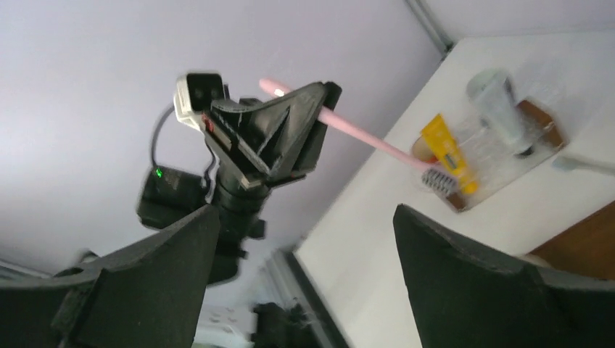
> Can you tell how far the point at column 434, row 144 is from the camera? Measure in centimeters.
About 48.2 centimeters
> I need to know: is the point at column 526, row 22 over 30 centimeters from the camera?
Yes
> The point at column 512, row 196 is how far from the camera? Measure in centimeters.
About 49.0 centimeters
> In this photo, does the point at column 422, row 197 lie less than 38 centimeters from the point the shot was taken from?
No
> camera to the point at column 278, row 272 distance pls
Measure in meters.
About 0.822 meters
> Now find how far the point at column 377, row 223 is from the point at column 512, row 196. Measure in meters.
About 0.259 meters
